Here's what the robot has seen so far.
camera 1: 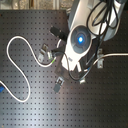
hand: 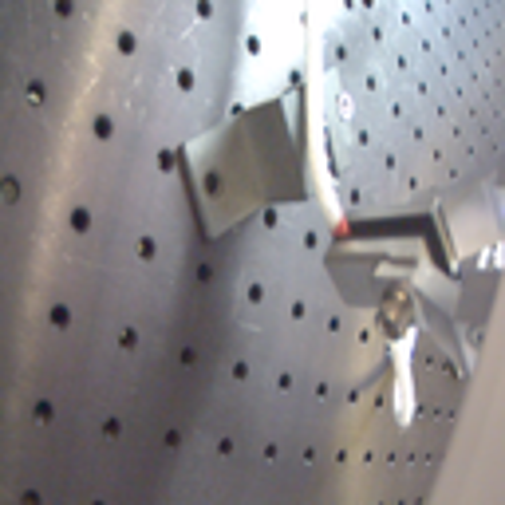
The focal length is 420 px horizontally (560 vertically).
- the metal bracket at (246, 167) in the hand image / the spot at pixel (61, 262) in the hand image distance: 7.5 cm
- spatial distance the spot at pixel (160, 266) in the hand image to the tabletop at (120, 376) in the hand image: 3.2 cm
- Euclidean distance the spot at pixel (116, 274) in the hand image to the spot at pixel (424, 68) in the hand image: 21.4 cm
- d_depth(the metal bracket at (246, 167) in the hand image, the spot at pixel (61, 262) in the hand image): 3.8 cm
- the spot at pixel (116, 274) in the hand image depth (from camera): 13.5 cm
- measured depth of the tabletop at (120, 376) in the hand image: 13.6 cm
